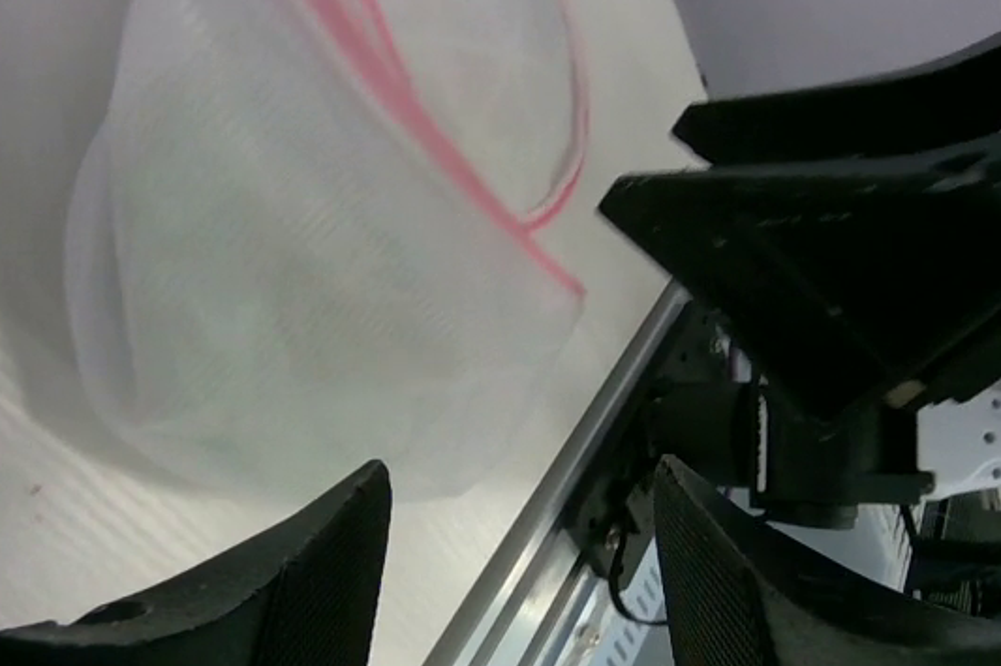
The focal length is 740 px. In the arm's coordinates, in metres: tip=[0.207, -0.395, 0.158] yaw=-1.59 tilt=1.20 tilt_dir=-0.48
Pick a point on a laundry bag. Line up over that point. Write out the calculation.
Laundry bag: at (314, 289)
Going straight down, the gripper lands at: (191, 469)
Gap right in the picture ≈ 0.044 m
Gap up in the picture ≈ 0.069 m
Picture right, in the arm's axes = (cos(yaw), sin(yaw)) = (cos(-1.59), sin(-1.59)) = (-0.019, -1.000)
Picture up, in the arm's axes = (-sin(yaw), cos(yaw)) = (1.000, -0.019)
Move = gap right * picture right + gap up * picture up = 0.044 * (-0.019, -1.000) + 0.069 * (1.000, -0.019) = (0.068, -0.045) m
Target = tip + move = (0.207, -0.395) + (0.068, -0.045) = (0.275, -0.440) m
Distance to move = sqrt(0.068^2 + (-0.045)^2) = 0.082 m
Lined up to begin with (within 0.02 m)? 0.082 >= 0.02, so no
